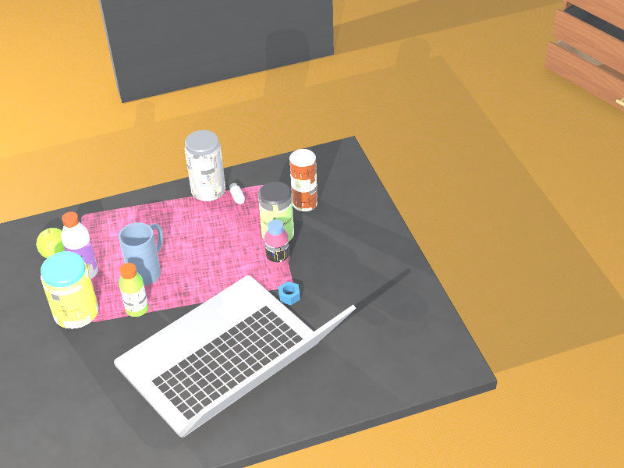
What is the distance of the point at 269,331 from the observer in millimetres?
1892

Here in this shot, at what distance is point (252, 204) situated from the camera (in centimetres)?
215.0

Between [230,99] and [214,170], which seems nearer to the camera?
[214,170]

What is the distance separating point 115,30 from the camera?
10.709ft

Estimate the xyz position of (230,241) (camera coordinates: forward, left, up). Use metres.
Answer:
(2.077, 0.166, -0.015)

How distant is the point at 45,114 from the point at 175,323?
1752mm

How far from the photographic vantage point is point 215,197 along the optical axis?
2153 mm

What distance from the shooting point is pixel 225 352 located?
6.108ft

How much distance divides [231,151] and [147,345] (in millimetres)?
1474

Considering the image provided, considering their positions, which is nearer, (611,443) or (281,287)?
(281,287)

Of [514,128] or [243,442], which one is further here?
[514,128]

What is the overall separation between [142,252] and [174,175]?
1289 millimetres

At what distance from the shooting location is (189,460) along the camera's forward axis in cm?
171.8

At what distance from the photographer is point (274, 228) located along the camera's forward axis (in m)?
1.963

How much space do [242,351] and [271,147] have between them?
4.927 feet

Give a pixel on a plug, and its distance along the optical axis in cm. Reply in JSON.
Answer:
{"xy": [236, 193], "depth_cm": 214.3}

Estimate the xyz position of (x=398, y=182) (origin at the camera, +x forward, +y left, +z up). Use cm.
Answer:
(314.8, -26.9, 16.0)

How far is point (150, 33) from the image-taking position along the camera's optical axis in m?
3.314
